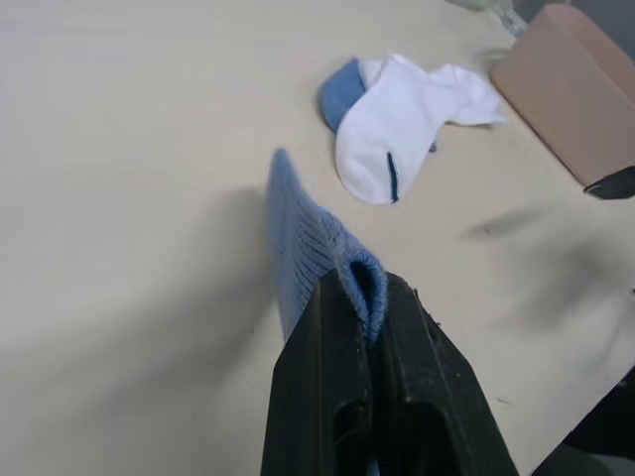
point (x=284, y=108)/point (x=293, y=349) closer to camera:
point (x=293, y=349)
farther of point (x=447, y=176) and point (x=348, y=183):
point (x=447, y=176)
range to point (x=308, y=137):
31.4 centimeters
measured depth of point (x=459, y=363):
6.5 centimeters
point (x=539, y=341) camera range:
30.2 centimeters
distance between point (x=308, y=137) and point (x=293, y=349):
26.6 centimeters
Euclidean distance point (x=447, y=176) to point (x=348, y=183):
12.1 centimeters
